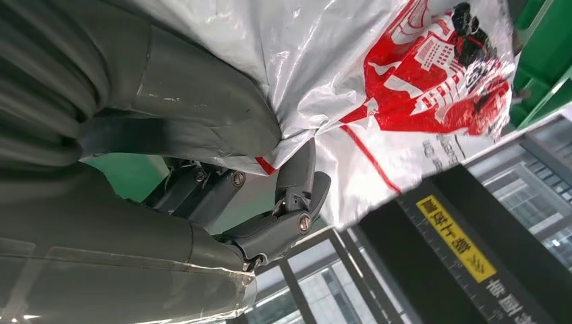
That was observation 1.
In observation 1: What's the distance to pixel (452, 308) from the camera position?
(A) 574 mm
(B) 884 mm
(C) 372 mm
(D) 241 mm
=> (D)
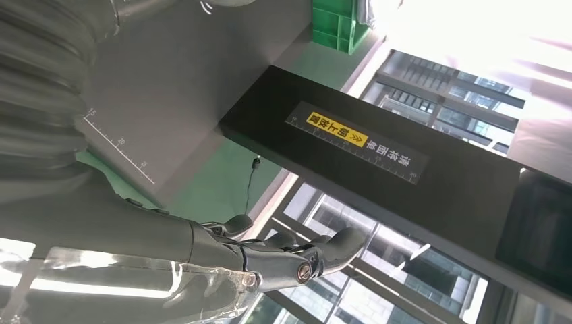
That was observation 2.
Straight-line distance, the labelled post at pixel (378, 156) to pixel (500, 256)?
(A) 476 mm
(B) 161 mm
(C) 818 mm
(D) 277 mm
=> (B)
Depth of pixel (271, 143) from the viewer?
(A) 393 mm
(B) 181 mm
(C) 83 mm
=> (A)
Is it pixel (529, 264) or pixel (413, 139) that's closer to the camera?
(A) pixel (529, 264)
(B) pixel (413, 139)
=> (A)
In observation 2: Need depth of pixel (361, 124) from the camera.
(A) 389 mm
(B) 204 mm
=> (A)
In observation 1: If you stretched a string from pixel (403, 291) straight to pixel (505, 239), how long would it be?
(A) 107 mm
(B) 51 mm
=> (A)
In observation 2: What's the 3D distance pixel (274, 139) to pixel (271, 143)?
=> 7 mm.
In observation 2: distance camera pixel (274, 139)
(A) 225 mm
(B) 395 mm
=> (B)
